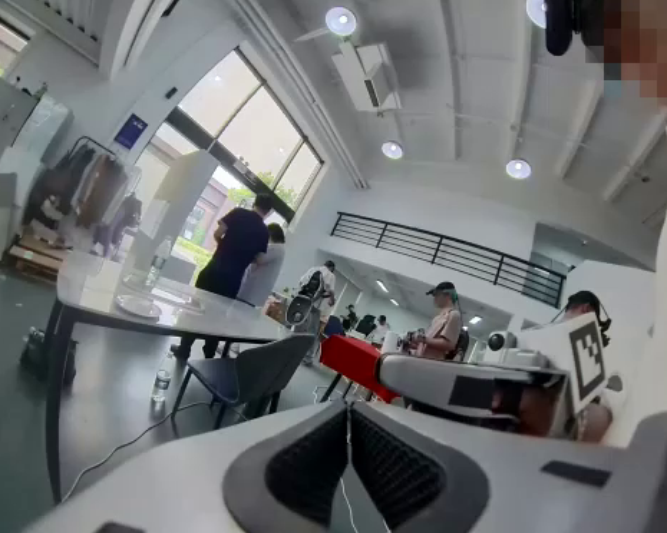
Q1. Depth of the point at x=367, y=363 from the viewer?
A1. About 1740 mm

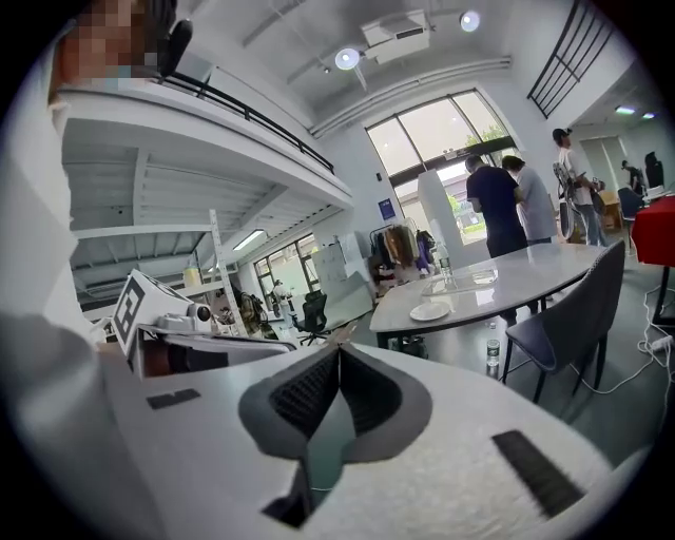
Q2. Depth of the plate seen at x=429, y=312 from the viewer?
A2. About 532 mm

